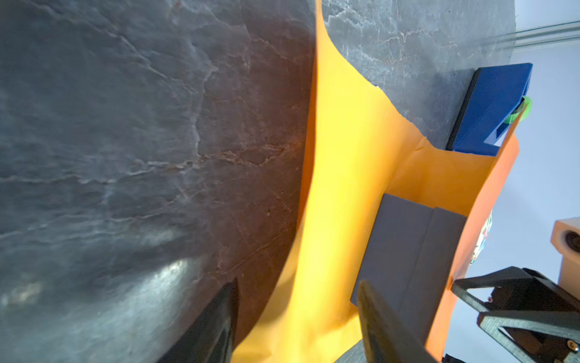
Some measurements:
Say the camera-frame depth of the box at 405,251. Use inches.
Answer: About 8.3 inches from the camera.
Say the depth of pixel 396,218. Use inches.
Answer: About 8.6 inches from the camera.
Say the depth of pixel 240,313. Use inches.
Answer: About 5.4 inches from the camera.
